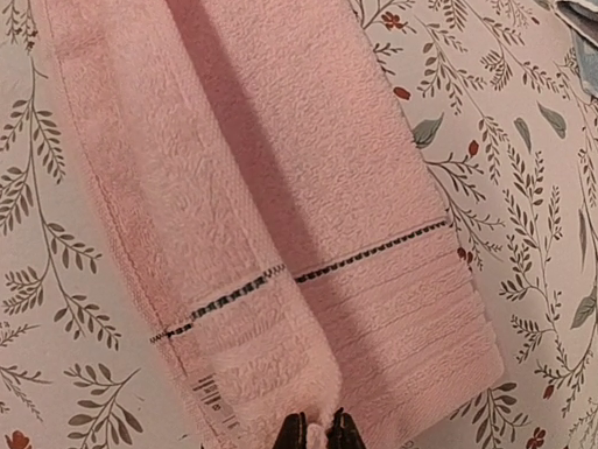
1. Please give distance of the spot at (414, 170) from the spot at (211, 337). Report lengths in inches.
Approximately 4.3 inches
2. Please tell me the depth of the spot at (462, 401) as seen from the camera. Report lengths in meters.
Approximately 0.161 meters
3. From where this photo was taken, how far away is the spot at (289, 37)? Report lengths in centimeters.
Approximately 16.4 centimeters
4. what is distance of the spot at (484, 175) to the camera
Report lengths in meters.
Approximately 0.200 meters
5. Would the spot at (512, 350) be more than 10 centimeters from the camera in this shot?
Yes
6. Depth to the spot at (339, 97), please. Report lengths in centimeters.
Approximately 16.3 centimeters
